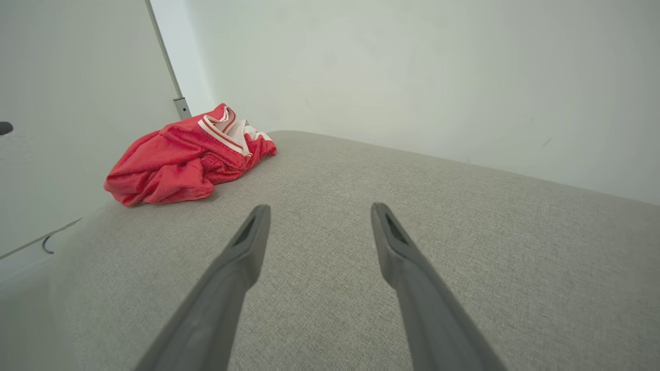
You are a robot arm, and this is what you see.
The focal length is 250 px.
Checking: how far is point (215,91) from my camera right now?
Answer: Roughly 41.3 inches
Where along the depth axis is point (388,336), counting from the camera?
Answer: Roughly 6.7 inches
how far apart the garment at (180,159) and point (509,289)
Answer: Roughly 16.0 inches
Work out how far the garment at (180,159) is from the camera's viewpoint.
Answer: Roughly 14.0 inches
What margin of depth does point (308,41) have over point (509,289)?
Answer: Roughly 19.2 inches
